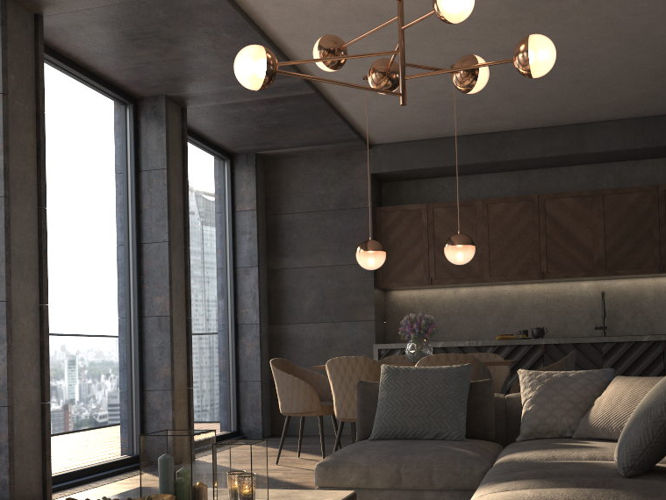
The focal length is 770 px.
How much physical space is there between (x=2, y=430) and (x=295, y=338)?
4208 millimetres

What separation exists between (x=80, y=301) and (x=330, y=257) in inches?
127

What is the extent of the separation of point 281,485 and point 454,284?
3.71 meters

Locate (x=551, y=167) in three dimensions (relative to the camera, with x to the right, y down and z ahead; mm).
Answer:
(2285, -859, 8206)

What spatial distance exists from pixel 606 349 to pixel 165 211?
14.0 ft

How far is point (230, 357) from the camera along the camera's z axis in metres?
8.04

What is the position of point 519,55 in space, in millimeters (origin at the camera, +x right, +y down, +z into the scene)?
(843, -873, 3613)

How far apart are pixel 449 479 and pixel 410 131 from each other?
496cm

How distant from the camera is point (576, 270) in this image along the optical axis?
25.2 feet

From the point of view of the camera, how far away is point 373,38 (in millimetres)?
5620

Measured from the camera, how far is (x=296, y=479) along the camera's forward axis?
17.0 ft

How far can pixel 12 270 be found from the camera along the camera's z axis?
4.58 m

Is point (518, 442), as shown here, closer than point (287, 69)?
Yes

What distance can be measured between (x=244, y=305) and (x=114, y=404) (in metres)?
2.44

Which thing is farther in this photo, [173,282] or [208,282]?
[208,282]

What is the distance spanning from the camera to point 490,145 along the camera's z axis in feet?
26.1

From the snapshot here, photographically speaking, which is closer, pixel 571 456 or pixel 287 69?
pixel 571 456

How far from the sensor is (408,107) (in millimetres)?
7137

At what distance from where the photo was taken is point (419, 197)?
860 centimetres

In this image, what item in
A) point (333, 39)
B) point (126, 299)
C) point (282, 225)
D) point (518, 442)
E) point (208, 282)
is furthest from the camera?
point (282, 225)

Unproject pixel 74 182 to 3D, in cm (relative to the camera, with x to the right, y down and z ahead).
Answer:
(-186, -48, 571)

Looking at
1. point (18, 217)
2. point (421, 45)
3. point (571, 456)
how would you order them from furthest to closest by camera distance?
point (421, 45)
point (18, 217)
point (571, 456)

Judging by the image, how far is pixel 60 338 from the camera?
5.38 m
